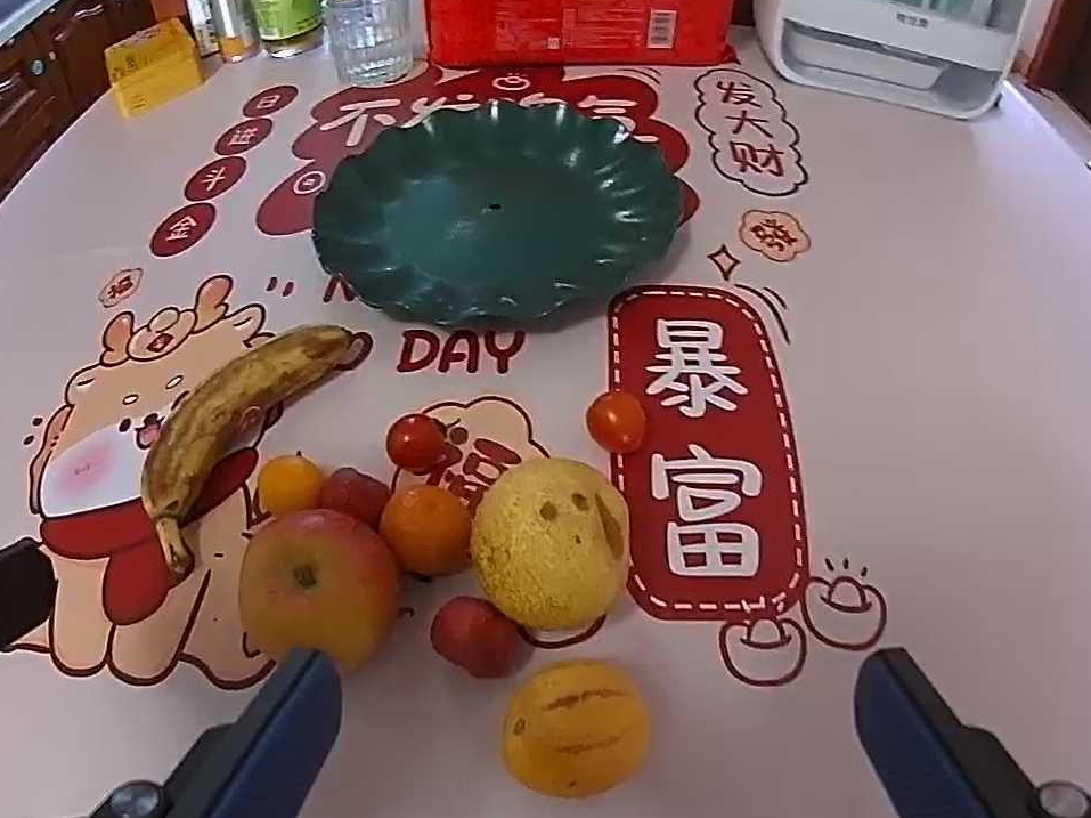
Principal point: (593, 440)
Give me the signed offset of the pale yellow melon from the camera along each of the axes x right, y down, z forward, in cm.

(-1.6, 2.9, 24.2)

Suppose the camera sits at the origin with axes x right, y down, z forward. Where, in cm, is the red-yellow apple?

(-10.5, 4.6, 24.4)

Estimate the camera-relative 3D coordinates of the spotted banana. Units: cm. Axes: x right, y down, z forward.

(-18.9, -2.0, 31.4)

